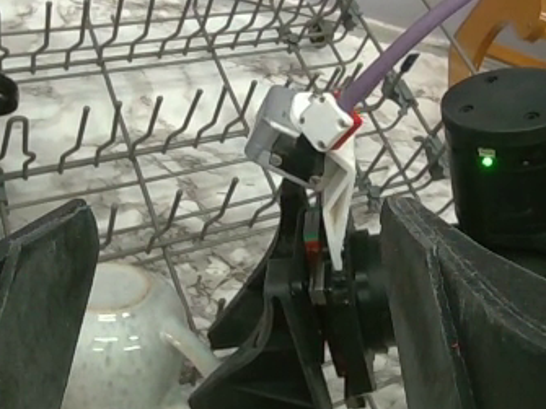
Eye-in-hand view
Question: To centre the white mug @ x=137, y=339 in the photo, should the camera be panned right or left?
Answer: Left

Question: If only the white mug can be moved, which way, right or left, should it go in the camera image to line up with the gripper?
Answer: Right

